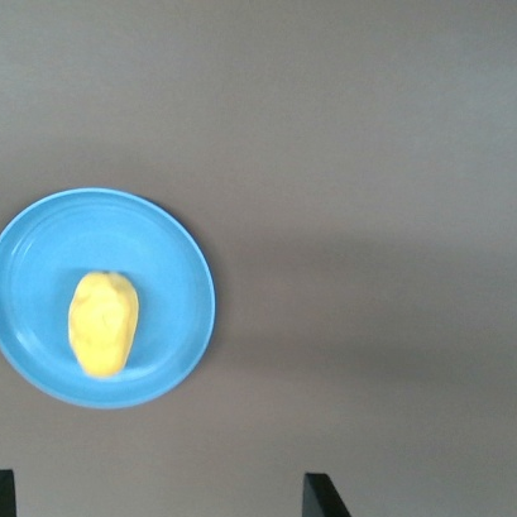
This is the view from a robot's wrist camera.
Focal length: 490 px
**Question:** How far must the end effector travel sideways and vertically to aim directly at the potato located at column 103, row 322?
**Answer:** Move 0.062 meters to the left and 0.019 meters up.

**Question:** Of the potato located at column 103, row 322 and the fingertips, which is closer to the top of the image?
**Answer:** The potato located at column 103, row 322 is nearer the top of the image than the fingertips.

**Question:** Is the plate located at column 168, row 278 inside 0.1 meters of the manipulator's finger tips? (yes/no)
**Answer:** no

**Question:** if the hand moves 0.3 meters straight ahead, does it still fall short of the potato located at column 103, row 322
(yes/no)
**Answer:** no

